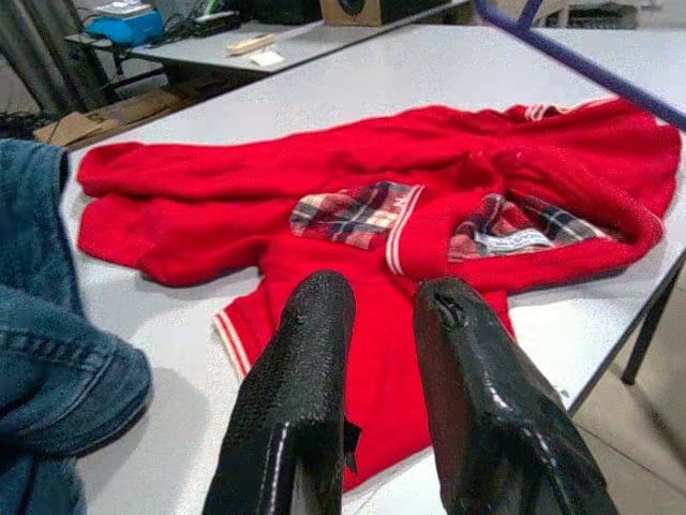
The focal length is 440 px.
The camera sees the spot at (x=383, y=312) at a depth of 0.27 m.
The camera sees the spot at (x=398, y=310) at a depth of 0.27 m.
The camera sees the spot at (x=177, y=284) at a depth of 0.33 m.
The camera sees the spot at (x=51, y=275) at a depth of 0.28 m.
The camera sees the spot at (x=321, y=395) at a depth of 0.06 m.
